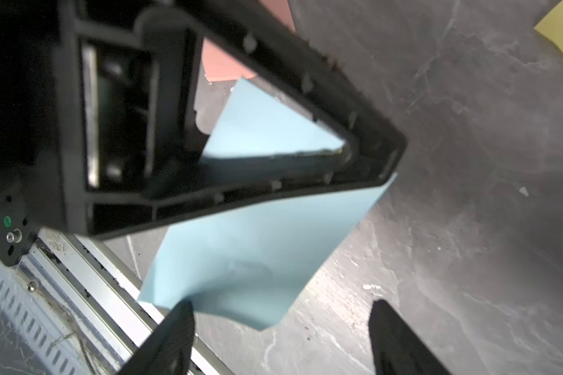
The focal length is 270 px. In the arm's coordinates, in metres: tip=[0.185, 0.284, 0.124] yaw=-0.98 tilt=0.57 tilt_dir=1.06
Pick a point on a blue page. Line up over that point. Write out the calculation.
Blue page: at (238, 260)
Where the gripper would land: (276, 311)
Error right in the picture ≈ -0.009 m
Error up in the picture ≈ 0.021 m
Picture right, in the arm's axes = (cos(yaw), sin(yaw)) = (cos(-0.98), sin(-0.98)) = (0.557, -0.830)
Picture up, in the arm's axes = (-sin(yaw), cos(yaw)) = (0.830, 0.557)
Move = error right × picture right + error up × picture up = -0.009 × (0.557, -0.830) + 0.021 × (0.830, 0.557) = (0.012, 0.019) m
Target = tip + move = (0.185, 0.284) + (0.012, 0.019) = (0.197, 0.303) m
Length of the move = √(0.012² + 0.019²) = 0.022 m
Lined up before moving (within 0.02 m)? 0.022 ≥ 0.02, so no
